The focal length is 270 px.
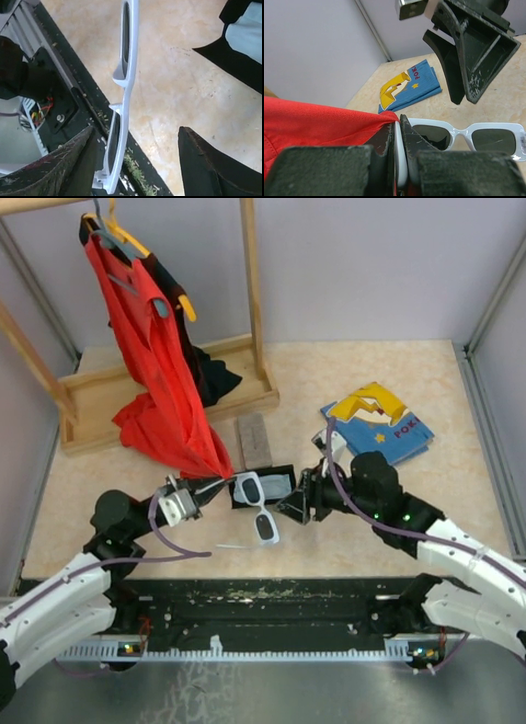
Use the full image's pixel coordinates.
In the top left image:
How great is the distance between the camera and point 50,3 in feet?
2.009

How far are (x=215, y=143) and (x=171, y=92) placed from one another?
0.299 feet

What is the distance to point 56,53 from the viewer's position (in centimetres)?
55.3

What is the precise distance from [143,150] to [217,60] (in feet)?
0.515

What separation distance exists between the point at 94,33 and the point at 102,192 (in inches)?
10.78

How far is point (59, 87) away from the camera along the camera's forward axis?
1.631ft

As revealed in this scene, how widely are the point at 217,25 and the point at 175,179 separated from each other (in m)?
0.203

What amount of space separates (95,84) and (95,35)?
94 mm

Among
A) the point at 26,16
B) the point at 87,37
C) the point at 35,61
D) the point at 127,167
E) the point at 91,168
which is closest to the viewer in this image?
the point at 91,168

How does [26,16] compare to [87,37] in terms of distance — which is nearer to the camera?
[87,37]

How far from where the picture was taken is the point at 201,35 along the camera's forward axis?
35.0 cm

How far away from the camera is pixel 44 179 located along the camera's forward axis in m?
0.078

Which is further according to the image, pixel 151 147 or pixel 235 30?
pixel 151 147

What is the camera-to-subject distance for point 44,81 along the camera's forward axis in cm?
49.2

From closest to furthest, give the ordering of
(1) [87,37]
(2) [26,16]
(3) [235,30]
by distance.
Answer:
1. (3) [235,30]
2. (1) [87,37]
3. (2) [26,16]

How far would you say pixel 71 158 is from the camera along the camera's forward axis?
0.100 m

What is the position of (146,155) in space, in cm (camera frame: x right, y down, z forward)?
(2.1, 7.8, 36.1)

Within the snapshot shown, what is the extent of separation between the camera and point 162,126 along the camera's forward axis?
1.170 feet

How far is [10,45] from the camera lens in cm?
42.7

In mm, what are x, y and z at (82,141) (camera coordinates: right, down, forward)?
(-21, 19, 119)

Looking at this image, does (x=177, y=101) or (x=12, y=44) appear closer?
(x=177, y=101)

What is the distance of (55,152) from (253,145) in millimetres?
239

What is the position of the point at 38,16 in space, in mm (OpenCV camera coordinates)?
(-220, -195, 647)
